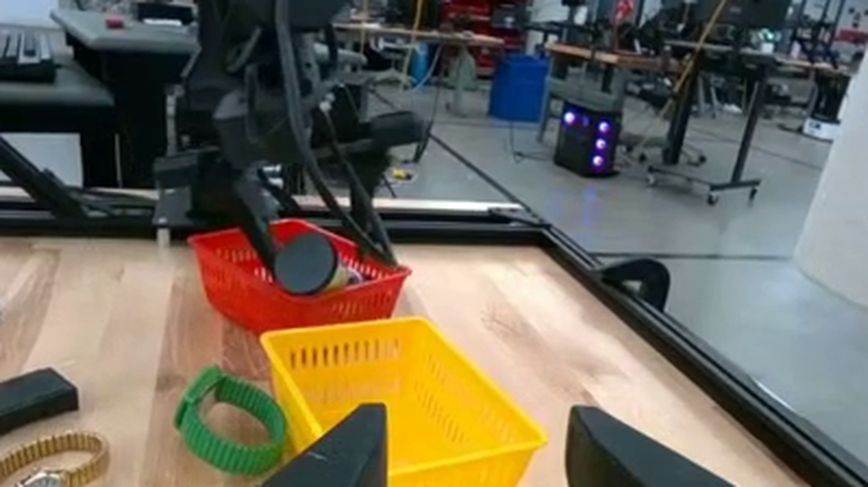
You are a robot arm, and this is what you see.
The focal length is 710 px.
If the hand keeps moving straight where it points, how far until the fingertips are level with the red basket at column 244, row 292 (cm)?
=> 39.5
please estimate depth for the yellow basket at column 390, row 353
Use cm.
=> 46.7
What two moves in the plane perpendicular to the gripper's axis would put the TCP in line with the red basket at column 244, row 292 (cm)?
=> left by 13.5; down by 10.9
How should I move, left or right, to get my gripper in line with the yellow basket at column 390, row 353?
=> left
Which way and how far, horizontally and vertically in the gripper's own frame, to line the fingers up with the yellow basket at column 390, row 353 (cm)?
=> left by 2.6; down by 13.1
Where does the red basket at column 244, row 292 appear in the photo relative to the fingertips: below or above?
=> above
